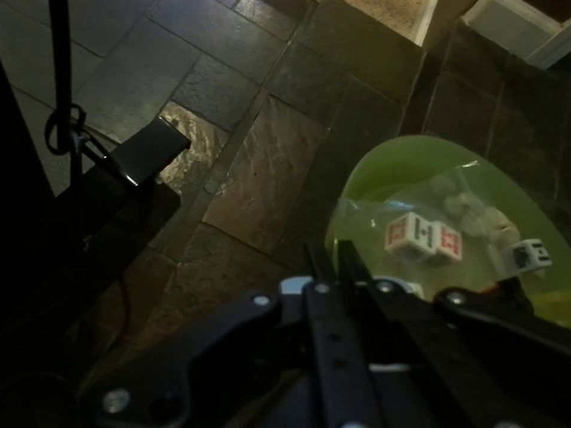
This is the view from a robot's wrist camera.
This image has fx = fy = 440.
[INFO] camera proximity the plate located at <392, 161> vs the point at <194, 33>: The plate located at <392, 161>
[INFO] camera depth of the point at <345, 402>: 7.6 cm
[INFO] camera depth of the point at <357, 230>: 18.6 cm
